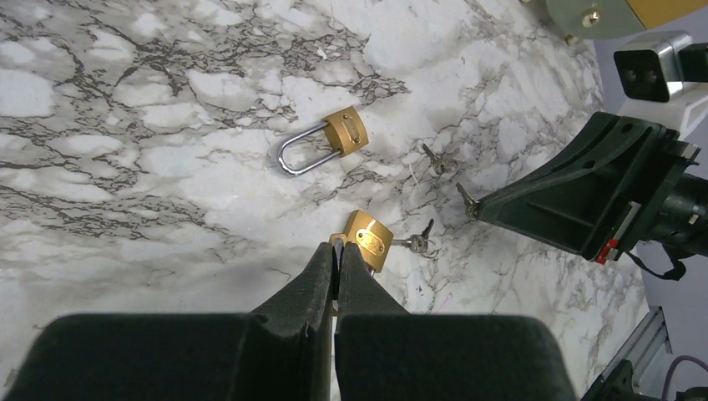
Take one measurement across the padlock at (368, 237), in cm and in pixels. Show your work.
Actual size ≈ 3.8 cm
Edge pixels: (349, 218), (386, 255)
Apparent size = √((386 - 349)² + (255 - 218)²) = 52 px
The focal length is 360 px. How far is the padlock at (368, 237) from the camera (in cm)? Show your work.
Distance = focal length × actual size / apparent size = 360 × 3.8 / 52 = 26.3 cm
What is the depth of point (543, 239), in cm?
26.4
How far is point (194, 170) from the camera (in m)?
0.196
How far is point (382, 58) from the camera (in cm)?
30.1
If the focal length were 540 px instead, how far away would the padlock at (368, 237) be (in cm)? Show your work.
Distance = focal length × actual size / apparent size = 540 × 3.8 / 52 = 39.5 cm
